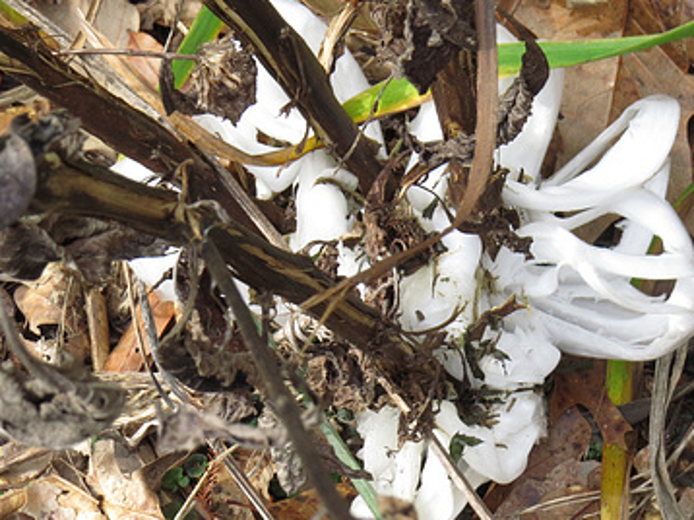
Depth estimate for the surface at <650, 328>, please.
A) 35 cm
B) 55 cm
A) 35 cm
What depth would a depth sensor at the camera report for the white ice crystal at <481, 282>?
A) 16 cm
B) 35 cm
B) 35 cm
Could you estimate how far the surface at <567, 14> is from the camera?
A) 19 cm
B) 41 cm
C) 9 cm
B) 41 cm
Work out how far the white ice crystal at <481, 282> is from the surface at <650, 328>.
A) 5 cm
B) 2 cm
A) 5 cm
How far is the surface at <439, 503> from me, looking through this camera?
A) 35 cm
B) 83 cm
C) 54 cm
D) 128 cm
A) 35 cm
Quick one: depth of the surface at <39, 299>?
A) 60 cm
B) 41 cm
B) 41 cm
